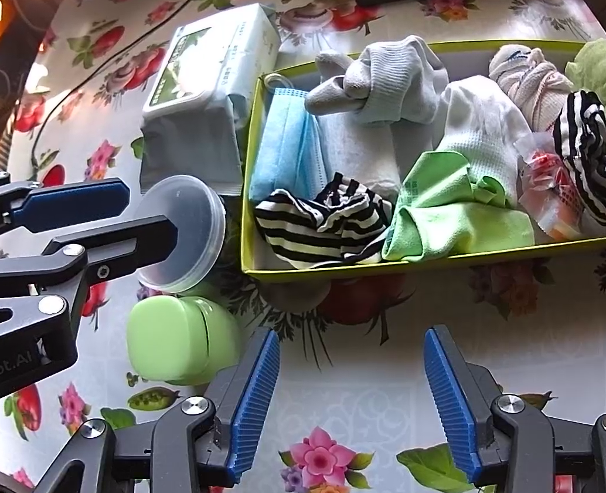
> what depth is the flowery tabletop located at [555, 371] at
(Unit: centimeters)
roughly 16.6 cm
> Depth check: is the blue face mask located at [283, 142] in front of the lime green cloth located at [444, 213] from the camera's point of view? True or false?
false
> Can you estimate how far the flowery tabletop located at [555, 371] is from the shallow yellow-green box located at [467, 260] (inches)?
roughly 3.7 in
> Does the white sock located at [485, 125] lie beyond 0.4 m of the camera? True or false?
false
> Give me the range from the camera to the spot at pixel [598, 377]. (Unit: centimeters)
roughly 15.4 cm
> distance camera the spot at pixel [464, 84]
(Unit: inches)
roughly 7.1 in
